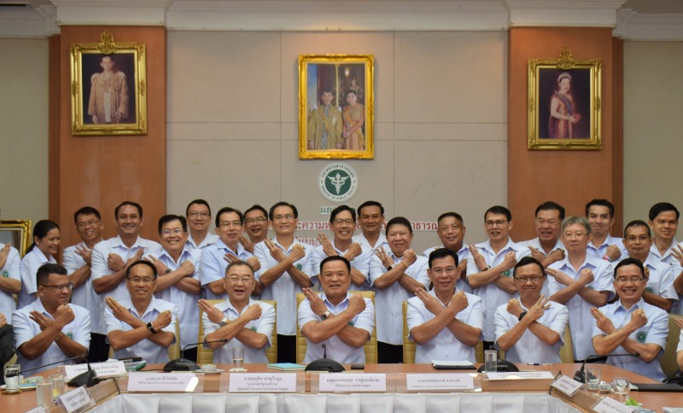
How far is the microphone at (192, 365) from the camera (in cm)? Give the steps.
Edge pixels: (163, 369), (228, 340)
Physical span parallel to the image plane: about 34.4 cm
Span in pixels = sqrt((228 - 163)^2 + (369 - 340)^2) = 71 px
Focal length: about 800 px
Depth = focal length * physical span / span in pixels = 800 * 34.4 / 71 = 387.6 cm
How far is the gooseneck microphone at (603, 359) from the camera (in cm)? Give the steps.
Edge pixels: (576, 380), (636, 353)
Physical span parallel to the image plane: about 27.7 cm
Span in pixels = sqrt((636 - 576)^2 + (380 - 353)^2) = 66 px
Depth = focal length * physical span / span in pixels = 800 * 27.7 / 66 = 335.8 cm
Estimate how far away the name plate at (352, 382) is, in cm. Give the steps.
Edge pixels: (318, 382), (386, 382)
Physical span parallel to the image plane: about 29.0 cm
Span in pixels = 386 - 318 = 68 px
Depth = focal length * physical span / span in pixels = 800 * 29.0 / 68 = 341.2 cm
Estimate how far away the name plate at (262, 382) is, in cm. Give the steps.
Edge pixels: (228, 383), (296, 383)
Physical span parallel to the image plane: about 29.2 cm
Span in pixels = 296 - 228 = 68 px
Depth = focal length * physical span / span in pixels = 800 * 29.2 / 68 = 343.5 cm
